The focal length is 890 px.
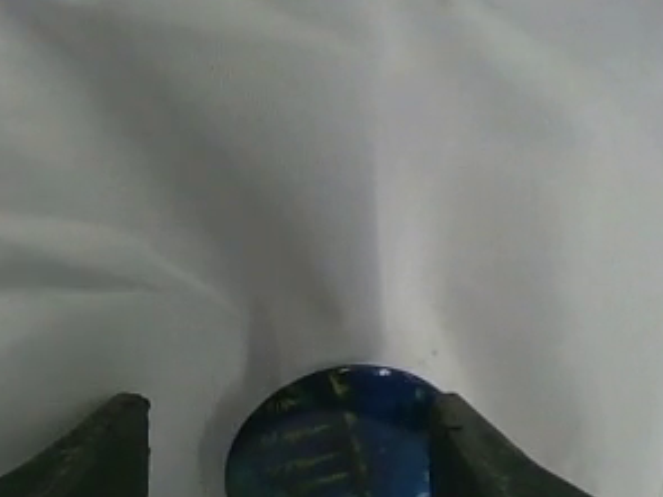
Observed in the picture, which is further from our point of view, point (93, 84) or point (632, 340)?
point (632, 340)

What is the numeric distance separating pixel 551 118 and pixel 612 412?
62mm

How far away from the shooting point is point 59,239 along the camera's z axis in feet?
0.46

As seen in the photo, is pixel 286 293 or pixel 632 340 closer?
pixel 286 293

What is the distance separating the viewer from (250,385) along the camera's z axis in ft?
0.51

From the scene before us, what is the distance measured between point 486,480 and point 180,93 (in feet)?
0.26

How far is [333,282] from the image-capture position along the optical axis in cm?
16.0

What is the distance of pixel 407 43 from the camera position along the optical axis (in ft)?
0.52

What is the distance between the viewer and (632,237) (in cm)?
18.0

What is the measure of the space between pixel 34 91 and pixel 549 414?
11.4 cm

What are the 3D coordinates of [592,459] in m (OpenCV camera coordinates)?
(0.054, 0.044, 0.182)

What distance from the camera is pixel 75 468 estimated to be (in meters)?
0.11

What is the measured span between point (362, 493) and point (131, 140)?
0.07 m

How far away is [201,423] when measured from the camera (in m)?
0.15

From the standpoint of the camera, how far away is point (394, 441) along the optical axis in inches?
6.04

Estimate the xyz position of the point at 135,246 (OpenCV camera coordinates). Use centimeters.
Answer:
(-3.2, 0.0, 14.6)

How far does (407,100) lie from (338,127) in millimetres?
15

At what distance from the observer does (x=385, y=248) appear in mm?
162

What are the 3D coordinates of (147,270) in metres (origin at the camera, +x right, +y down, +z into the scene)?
(-0.031, 0.004, 0.147)

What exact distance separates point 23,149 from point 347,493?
79 mm

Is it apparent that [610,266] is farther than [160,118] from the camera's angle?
Yes
